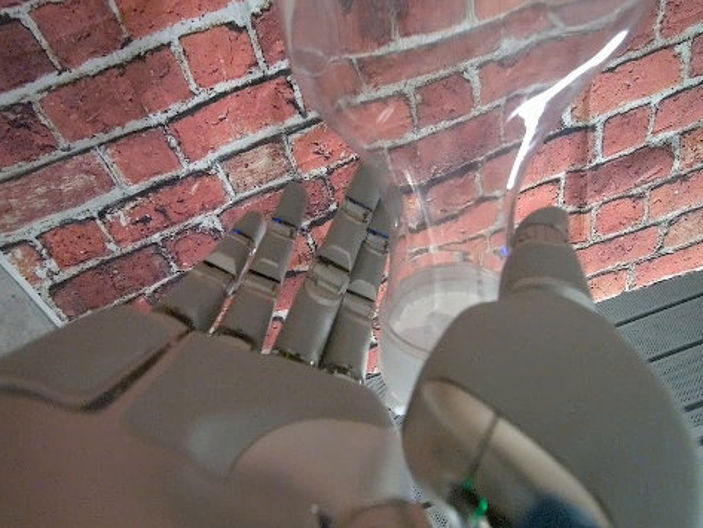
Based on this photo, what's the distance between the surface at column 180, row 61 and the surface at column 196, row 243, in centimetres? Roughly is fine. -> 23
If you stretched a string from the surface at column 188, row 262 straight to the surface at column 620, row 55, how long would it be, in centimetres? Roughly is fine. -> 72
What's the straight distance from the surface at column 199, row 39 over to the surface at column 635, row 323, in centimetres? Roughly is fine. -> 187
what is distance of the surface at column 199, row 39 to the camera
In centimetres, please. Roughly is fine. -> 41
